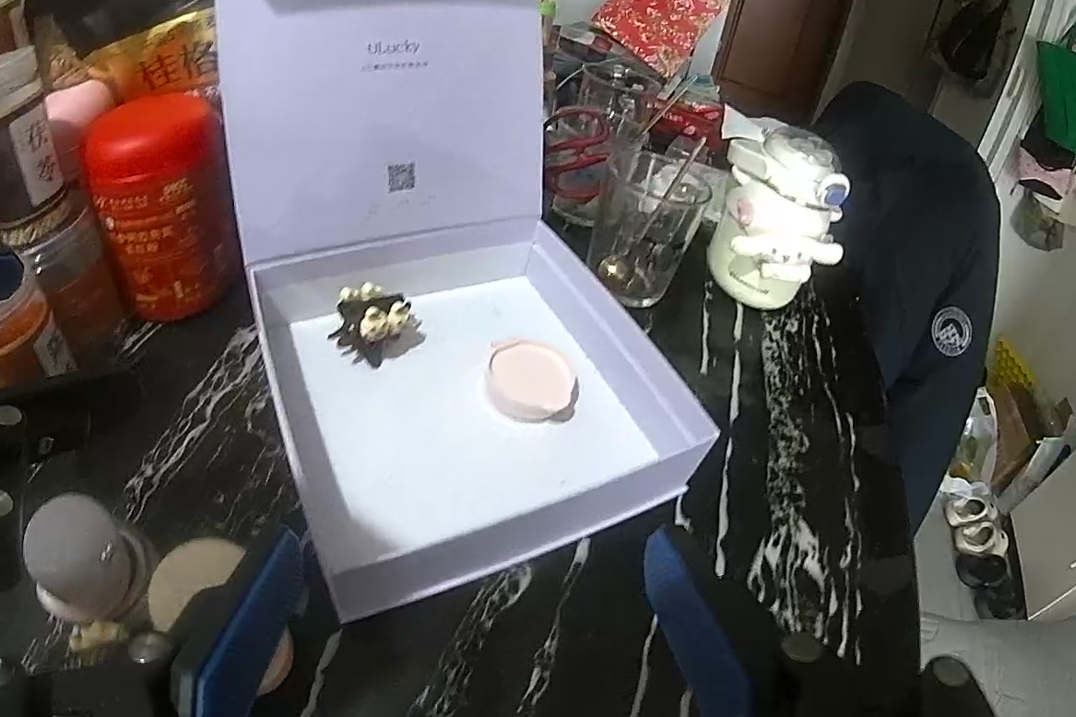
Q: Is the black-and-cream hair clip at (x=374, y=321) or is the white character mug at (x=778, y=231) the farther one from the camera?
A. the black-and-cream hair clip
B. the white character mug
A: B
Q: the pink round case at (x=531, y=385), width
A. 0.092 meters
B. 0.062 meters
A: B
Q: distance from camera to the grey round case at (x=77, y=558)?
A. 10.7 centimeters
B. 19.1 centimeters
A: B
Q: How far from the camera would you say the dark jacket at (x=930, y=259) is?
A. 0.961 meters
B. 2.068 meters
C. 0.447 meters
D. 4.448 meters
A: C
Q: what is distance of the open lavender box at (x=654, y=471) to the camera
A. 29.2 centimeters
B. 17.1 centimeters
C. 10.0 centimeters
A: A
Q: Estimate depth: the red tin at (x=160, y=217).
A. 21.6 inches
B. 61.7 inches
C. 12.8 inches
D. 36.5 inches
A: C
